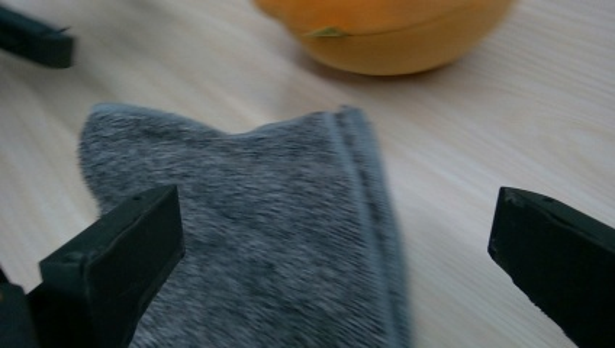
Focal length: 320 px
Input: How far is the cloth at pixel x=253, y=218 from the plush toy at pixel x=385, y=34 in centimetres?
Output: 11.1 centimeters
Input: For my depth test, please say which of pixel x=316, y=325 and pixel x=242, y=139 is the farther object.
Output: pixel x=242, y=139
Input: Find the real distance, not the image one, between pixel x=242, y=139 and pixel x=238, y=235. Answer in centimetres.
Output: 5.5 centimeters
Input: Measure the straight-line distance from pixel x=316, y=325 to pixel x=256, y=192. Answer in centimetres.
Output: 6.9 centimeters
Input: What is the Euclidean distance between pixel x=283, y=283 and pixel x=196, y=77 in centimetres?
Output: 15.6 centimeters
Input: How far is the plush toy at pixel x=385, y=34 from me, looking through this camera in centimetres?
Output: 15.3 centimeters
